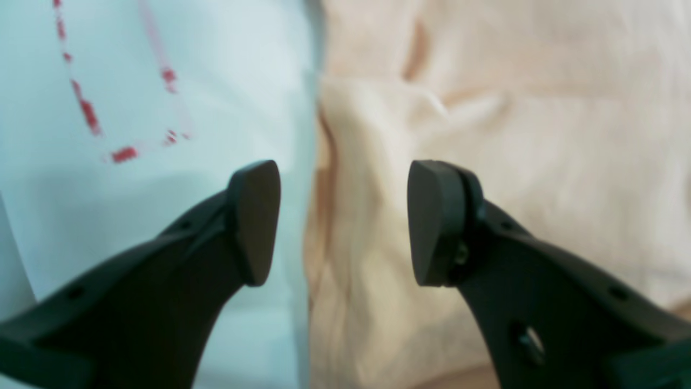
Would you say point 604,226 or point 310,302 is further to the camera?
point 310,302

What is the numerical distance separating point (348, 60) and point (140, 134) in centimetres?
15.7

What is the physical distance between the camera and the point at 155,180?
0.686 ft

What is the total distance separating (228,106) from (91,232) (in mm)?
164

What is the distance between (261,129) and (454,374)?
0.610 ft

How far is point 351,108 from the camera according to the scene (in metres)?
0.163

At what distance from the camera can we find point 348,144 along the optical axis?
16.8cm

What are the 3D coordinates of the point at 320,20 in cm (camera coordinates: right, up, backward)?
(-1.7, 9.8, -16.2)

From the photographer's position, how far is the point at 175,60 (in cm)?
19.1

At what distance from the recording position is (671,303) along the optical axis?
14.1 cm

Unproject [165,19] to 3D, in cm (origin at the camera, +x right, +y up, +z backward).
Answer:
(-12.1, 11.6, -18.8)

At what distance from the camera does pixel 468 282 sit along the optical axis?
86mm

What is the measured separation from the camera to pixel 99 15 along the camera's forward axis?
202mm

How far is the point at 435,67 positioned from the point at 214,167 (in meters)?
0.149

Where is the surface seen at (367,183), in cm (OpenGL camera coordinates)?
(0.9, 0.8, -16.8)

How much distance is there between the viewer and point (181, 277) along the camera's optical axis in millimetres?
68

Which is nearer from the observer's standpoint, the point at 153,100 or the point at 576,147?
the point at 576,147

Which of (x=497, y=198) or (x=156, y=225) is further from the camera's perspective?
(x=156, y=225)

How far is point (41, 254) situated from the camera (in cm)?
25.2

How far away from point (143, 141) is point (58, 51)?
102 millimetres

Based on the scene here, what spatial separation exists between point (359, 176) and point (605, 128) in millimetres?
123
